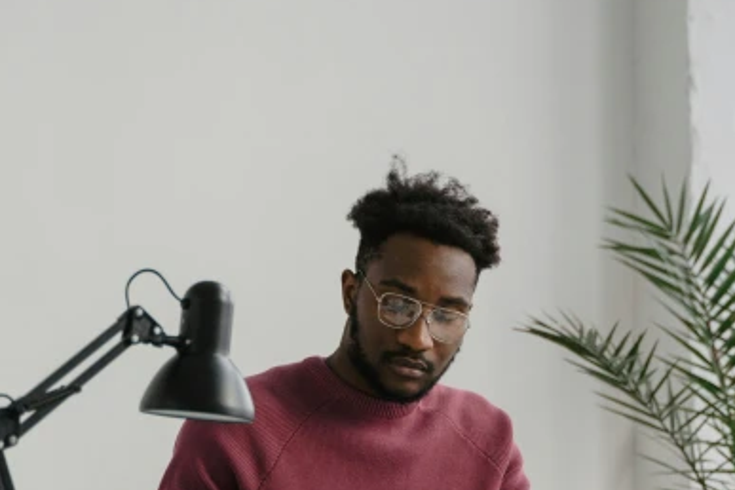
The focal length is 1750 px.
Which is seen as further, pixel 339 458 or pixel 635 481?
pixel 635 481

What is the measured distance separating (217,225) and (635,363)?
113 cm

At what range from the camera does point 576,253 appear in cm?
439

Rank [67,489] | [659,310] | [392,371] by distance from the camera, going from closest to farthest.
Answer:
1. [392,371]
2. [67,489]
3. [659,310]

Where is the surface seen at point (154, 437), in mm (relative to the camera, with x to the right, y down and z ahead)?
(-459, 416, 3782)

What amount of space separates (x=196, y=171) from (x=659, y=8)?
4.43ft

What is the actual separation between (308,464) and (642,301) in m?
2.00

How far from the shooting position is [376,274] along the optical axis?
2.65m

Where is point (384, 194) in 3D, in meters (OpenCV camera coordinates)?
(0.03, -0.08, 2.71)

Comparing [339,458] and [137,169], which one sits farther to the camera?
[137,169]

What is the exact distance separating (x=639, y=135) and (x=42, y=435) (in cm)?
176

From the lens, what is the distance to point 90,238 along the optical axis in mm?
3716

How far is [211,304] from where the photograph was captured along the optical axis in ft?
6.08

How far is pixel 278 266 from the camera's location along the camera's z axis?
395cm

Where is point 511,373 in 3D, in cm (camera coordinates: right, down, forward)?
(35, 31, 428)

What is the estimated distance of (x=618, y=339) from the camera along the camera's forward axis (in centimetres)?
447

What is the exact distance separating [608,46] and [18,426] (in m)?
2.96

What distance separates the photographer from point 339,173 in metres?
4.06

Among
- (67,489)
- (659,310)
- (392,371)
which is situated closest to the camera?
(392,371)

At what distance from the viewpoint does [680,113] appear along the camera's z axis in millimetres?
4365

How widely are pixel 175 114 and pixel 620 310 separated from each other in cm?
130

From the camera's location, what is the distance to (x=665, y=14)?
175 inches

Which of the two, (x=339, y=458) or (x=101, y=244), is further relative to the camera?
(x=101, y=244)
